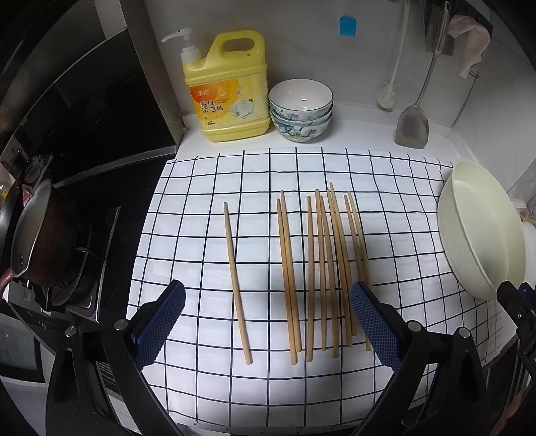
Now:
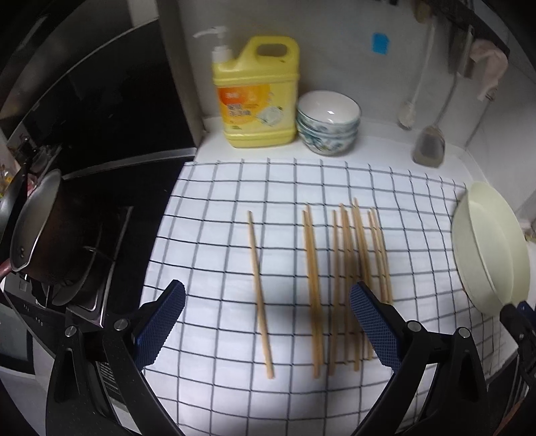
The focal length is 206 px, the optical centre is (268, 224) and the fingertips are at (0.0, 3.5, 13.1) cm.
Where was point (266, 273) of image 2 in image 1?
[242, 261]
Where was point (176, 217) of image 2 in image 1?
[158, 213]
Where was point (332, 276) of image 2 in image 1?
[307, 262]
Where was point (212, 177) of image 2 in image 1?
[190, 173]
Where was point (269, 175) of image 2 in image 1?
[244, 166]
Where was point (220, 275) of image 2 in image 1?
[199, 266]
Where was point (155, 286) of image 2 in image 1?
[141, 279]
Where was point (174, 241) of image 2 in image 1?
[156, 236]
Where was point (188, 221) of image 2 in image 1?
[169, 216]
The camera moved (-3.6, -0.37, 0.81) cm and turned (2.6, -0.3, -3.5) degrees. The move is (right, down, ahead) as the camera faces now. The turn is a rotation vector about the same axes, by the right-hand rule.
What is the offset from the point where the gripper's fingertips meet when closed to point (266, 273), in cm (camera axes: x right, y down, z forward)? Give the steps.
Match in image 1: (242, 261)
Lens distortion: small
Without the rotation = (242, 261) rotated by (-2.6, 0.3, 3.5) degrees = (240, 269)
Disparity in x = 240 - 266 = -26 px
Pixels from centre = 240 - 268 = -28 px
Depth = (focal length * move right - pixels from centre * move ahead) / disparity = (206 * (-3.6) - (-28) * 0.81) / (-26) = (-741.6 - (-22.68)) / (-26) = -718.92 / (-26) = 27.7 cm
Right of the camera = (x - centre x) * depth / focal length = (266 - 268) * 27.7 / 206 = -0.3 cm
Down from the camera = (y - centre y) * depth / focal length = (273 - 224) * 27.7 / 206 = 6.6 cm
From the fingertips = (right, down, depth) - fingertips = (-0.3, 6.6, 27.7) - (0.0, 3.5, 13.1) = (-0.3, 3.1, 14.6) cm
Between the fingers? no
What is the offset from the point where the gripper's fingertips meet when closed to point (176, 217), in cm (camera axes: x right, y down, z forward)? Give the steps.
Match in image 1: (158, 213)
Lens distortion: too large to triangulate
Depth ~ 30.5 cm
Right of the camera ~ -14.7 cm
Down from the camera ~ -1.1 cm
From the fingertips = (right, down, depth) - fingertips = (-14.7, -1.1, 30.5) - (0.0, 3.5, 13.1) = (-14.7, -4.6, 17.4) cm
Between the fingers? no
